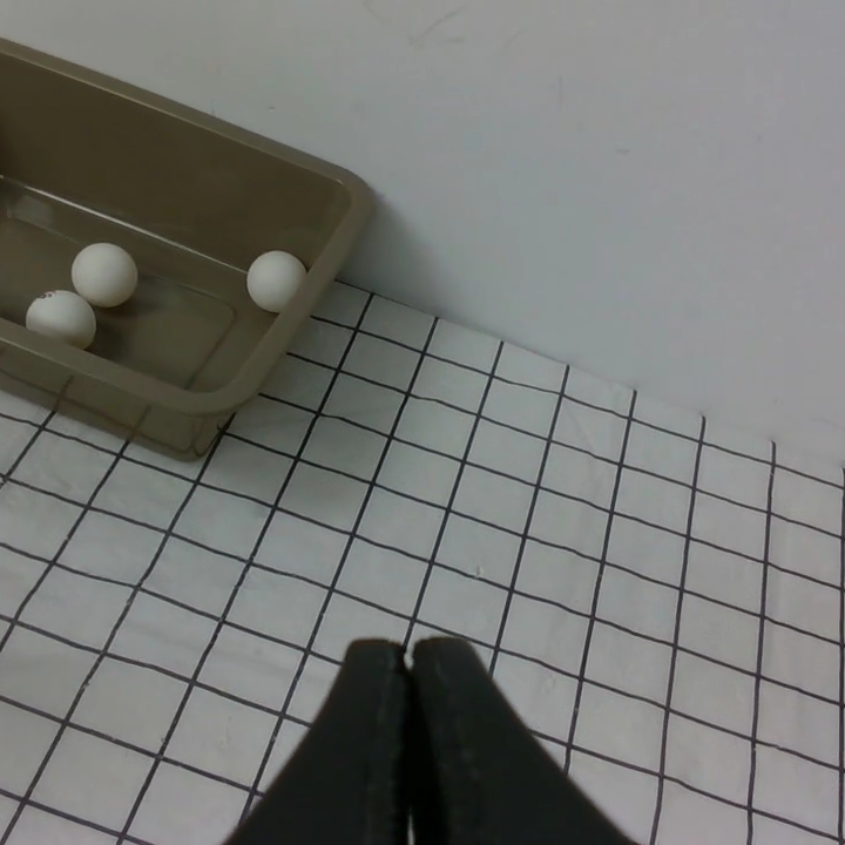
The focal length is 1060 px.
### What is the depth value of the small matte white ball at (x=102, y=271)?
around 65.9 centimetres

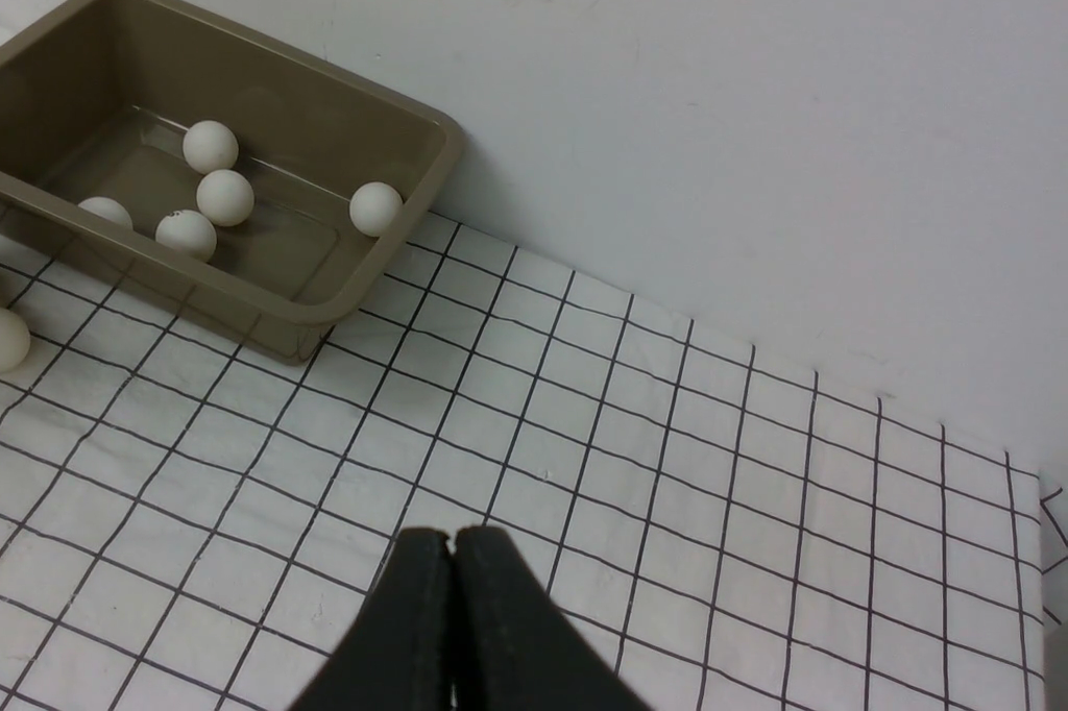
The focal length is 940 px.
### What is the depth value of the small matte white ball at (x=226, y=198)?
around 66.3 centimetres

